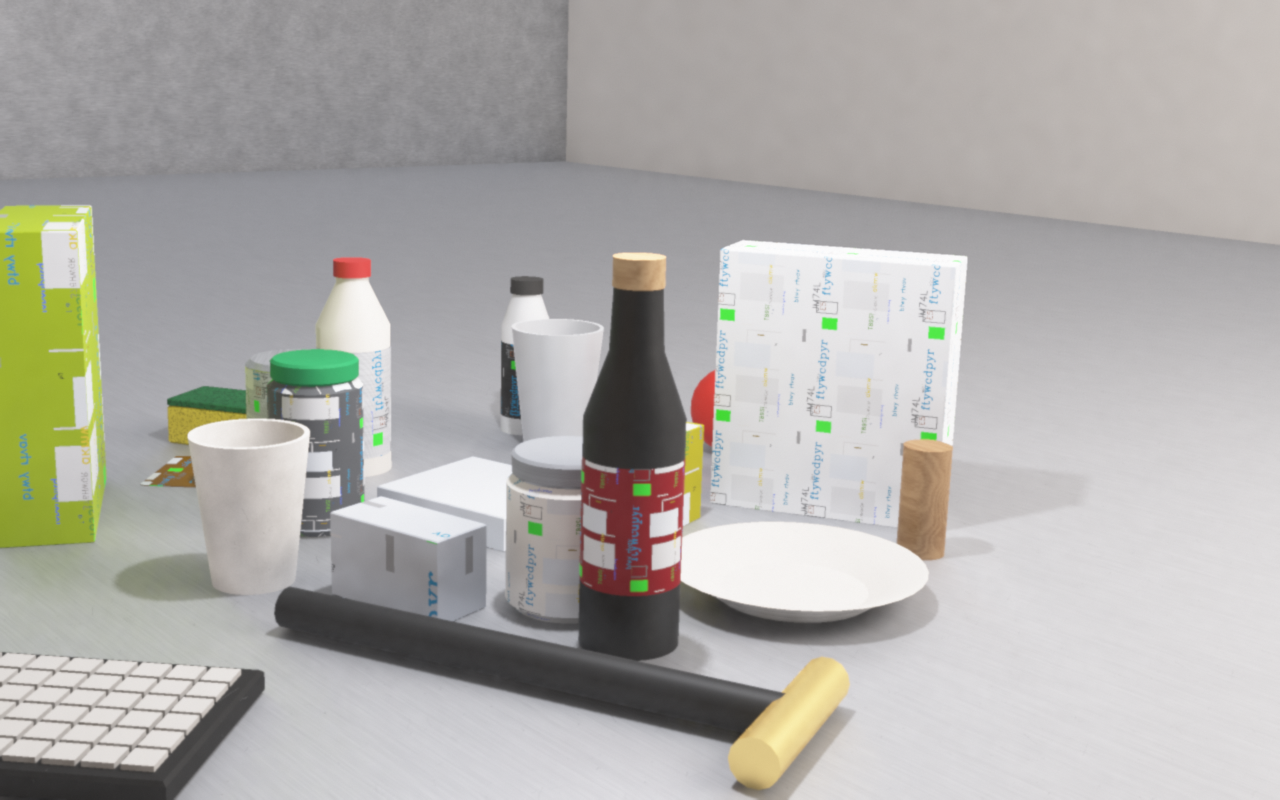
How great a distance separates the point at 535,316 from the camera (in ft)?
4.361

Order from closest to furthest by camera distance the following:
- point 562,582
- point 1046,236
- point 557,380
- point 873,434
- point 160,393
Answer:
point 562,582 → point 873,434 → point 557,380 → point 160,393 → point 1046,236

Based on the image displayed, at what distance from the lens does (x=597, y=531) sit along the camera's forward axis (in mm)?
845

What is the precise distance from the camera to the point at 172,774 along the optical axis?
2.234ft

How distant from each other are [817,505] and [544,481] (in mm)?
311

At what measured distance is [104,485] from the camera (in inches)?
45.24

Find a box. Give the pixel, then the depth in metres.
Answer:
(49, 378), 0.995 metres

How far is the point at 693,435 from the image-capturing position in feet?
3.589

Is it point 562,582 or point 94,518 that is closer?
point 562,582

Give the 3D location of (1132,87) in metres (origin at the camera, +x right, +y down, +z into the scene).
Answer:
(1.065, -0.676, 3.200)

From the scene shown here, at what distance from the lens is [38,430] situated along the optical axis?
3.283 feet

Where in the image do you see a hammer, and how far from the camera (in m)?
[594,676], 0.789 m

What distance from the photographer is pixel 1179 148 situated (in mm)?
3137

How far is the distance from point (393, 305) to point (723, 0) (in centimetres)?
236.0

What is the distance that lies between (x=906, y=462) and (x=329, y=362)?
410 mm

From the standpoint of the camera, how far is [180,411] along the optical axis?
1276 millimetres

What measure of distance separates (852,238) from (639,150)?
163.1cm

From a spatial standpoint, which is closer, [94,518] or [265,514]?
[265,514]

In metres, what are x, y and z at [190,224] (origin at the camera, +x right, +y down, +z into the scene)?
(-0.853, -0.333, 2.807)
